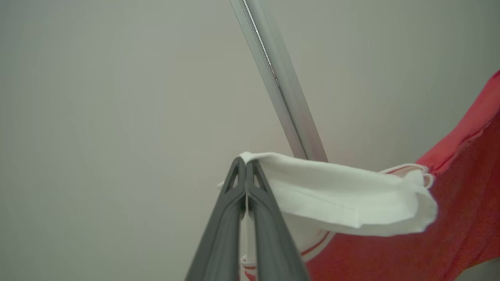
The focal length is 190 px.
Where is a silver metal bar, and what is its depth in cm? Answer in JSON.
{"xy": [259, 26], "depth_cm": 35.7}
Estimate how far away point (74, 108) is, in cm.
28.9
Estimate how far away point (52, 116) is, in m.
0.280
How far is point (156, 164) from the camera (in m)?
0.334
